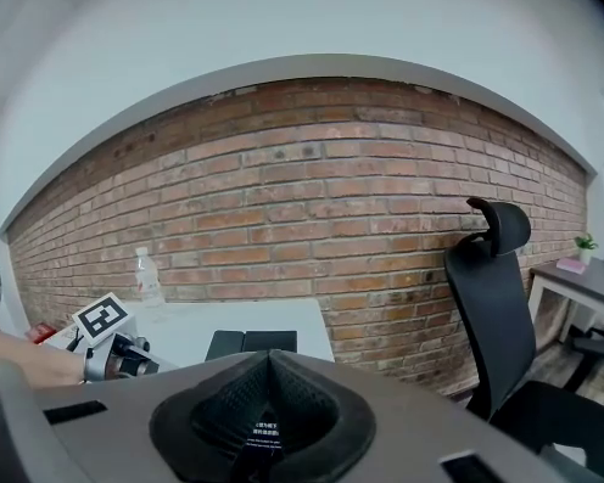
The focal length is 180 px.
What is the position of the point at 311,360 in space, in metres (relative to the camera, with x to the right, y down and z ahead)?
(0.007, 0.065, 0.090)

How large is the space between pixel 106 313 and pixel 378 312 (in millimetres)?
697

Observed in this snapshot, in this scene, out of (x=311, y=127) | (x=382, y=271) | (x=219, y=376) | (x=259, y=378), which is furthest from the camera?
(x=382, y=271)

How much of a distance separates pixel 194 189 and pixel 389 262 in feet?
2.22

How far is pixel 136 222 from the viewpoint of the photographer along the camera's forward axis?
0.53 m

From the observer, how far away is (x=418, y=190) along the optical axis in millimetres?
571

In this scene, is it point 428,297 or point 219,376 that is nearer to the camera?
point 219,376

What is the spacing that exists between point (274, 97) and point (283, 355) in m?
0.68

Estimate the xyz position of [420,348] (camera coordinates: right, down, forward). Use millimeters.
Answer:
(498, 414, 631)

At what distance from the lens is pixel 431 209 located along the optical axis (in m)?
0.58

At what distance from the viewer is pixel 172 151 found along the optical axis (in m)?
0.52

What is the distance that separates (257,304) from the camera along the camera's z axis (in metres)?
0.55

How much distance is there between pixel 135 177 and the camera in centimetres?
51.4

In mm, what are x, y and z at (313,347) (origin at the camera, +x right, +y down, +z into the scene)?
(29, 210, 336)

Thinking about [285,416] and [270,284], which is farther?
[270,284]

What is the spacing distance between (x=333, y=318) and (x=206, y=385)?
591 mm

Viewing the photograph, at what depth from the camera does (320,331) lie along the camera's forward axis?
39.2cm

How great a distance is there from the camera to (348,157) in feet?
1.81

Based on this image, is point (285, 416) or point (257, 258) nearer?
point (285, 416)

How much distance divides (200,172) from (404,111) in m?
0.71

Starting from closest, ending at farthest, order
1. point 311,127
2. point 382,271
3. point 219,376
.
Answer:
point 219,376 < point 311,127 < point 382,271

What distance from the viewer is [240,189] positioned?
0.54 m

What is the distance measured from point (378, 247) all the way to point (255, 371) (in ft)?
1.85
